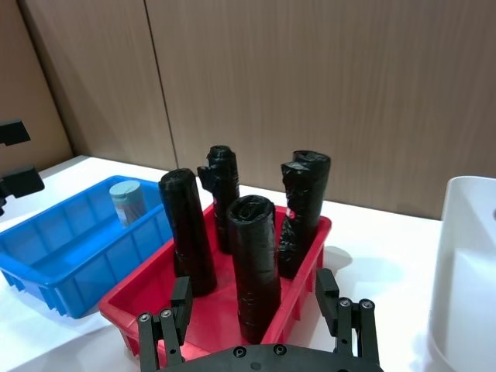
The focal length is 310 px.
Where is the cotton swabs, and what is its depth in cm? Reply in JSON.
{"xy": [128, 200], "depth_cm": 48.9}
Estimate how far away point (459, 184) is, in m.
0.385
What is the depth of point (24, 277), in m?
0.346
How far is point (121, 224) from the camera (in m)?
0.557
